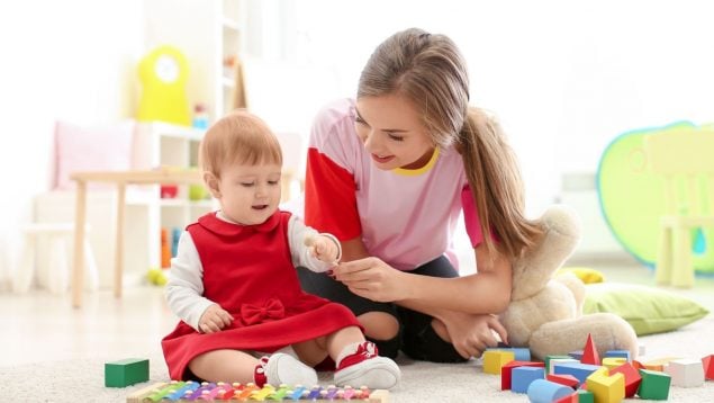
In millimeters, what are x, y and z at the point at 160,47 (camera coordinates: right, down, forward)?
(-985, -769, 4383)

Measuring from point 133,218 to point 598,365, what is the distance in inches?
118

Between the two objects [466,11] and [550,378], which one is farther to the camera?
[466,11]

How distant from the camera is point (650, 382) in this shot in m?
1.14

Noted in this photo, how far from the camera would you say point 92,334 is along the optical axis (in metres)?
2.10

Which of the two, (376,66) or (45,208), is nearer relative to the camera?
(376,66)

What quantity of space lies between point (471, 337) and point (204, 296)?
465 mm

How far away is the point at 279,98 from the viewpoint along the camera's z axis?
347 centimetres

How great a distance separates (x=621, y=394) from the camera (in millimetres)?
1086

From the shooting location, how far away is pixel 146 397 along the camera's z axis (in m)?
1.06

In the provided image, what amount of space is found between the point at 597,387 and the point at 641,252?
321 cm

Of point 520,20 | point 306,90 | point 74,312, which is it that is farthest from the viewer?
point 520,20

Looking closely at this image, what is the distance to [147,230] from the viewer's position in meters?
3.95

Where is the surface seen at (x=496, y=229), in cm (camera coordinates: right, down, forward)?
(24, 5, 148)

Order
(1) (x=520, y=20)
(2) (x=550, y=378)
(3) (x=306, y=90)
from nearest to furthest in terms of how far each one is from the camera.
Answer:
1. (2) (x=550, y=378)
2. (3) (x=306, y=90)
3. (1) (x=520, y=20)

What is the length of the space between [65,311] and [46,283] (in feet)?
3.42

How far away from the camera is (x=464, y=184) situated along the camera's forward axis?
4.93 feet

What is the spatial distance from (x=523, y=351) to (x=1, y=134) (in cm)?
282

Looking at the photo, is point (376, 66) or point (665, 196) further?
point (665, 196)

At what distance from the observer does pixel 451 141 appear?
4.50 ft

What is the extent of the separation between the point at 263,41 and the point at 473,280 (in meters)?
3.55

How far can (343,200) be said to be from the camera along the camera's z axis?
5.00 feet

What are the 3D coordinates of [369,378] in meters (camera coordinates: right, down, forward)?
(0.02, 0.24, 1.21)
